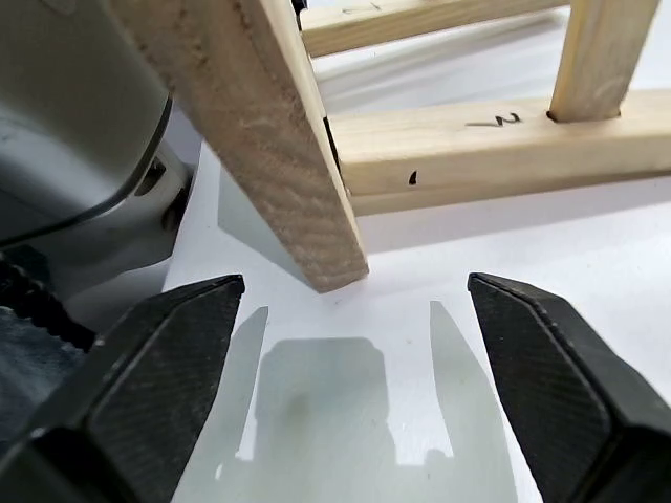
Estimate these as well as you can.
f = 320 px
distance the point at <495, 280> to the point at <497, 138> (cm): 7.2
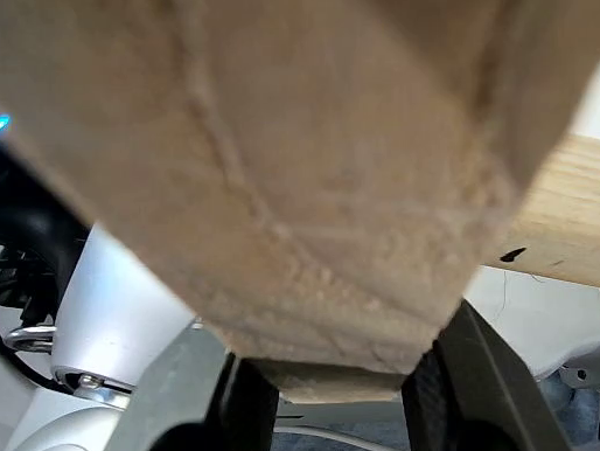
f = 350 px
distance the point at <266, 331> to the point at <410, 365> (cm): 2.7
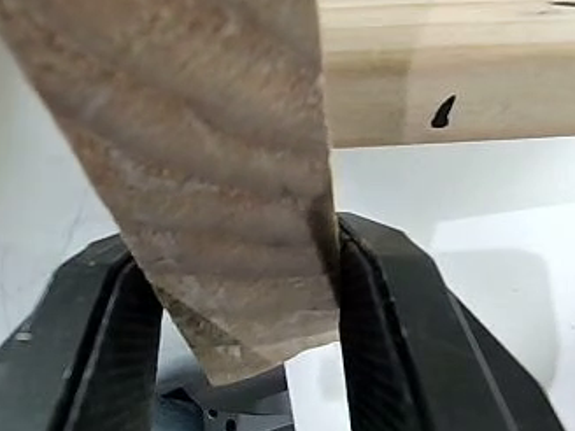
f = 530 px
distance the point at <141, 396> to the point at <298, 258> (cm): 3.1
